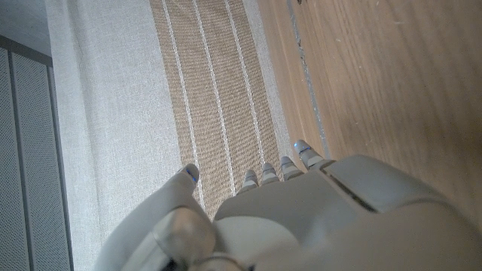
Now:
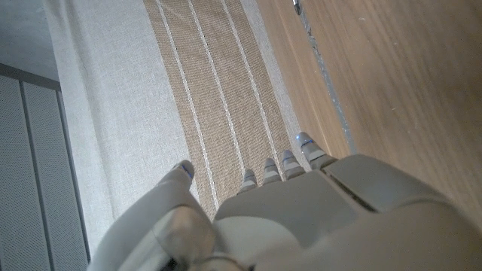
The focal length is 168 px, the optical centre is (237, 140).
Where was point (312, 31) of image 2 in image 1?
[301, 43]
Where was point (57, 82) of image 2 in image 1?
[49, 57]
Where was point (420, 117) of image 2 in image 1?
[374, 133]
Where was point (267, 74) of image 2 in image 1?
[262, 75]
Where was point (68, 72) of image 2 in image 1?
[62, 49]
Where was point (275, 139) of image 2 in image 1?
[263, 139]
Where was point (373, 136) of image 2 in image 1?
[342, 145]
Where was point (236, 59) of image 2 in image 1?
[233, 58]
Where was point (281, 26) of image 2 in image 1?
[277, 32]
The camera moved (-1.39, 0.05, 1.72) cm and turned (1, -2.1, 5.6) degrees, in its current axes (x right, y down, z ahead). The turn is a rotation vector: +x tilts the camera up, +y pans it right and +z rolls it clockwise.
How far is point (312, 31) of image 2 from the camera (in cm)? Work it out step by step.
In image 1: (301, 43)
Lens distortion: small, but non-square pixels can throw off triangulation
Estimated depth ~ 25.8 cm
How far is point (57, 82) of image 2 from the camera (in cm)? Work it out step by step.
In image 1: (49, 57)
Lens distortion: small, but non-square pixels can throw off triangulation
Estimated depth ~ 131.0 cm
